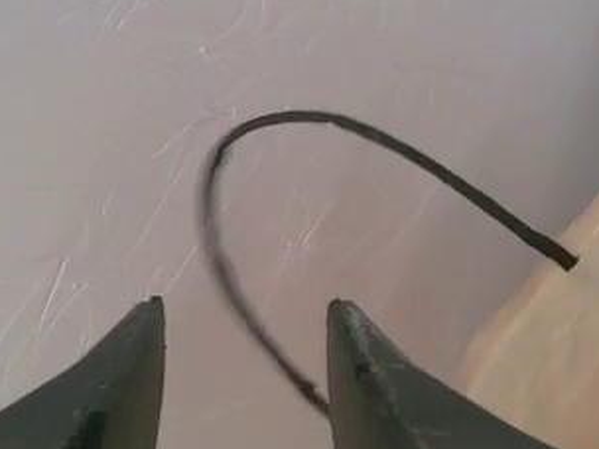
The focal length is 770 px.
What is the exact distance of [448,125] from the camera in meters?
0.437

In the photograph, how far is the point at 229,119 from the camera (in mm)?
344

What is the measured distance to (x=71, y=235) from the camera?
0.303 m

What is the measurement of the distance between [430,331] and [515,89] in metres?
0.155

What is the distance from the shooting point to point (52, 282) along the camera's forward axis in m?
0.300

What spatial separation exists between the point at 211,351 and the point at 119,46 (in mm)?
142

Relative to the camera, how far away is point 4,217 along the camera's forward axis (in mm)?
284

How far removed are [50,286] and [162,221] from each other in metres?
0.056

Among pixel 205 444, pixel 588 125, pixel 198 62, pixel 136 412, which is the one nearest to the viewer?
pixel 136 412

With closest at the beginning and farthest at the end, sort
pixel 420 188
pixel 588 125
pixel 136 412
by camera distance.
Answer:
pixel 136 412
pixel 420 188
pixel 588 125

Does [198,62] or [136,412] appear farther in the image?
[198,62]

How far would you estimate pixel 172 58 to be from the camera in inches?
12.67

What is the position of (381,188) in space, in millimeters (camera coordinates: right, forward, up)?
(42, 410, 19)

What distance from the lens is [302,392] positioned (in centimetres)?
39.2

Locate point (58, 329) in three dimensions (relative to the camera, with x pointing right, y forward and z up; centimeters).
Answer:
(-9.7, 30.3, -4.2)

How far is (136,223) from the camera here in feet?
1.053

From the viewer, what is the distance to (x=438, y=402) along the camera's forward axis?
0.305 ft

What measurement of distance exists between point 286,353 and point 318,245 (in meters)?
0.056

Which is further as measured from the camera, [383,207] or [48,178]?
[383,207]

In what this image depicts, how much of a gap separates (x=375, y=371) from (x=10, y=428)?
0.046 meters

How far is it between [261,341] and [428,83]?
168mm

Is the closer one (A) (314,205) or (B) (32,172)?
(B) (32,172)

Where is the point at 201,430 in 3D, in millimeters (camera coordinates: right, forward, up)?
(-46, 355, -95)
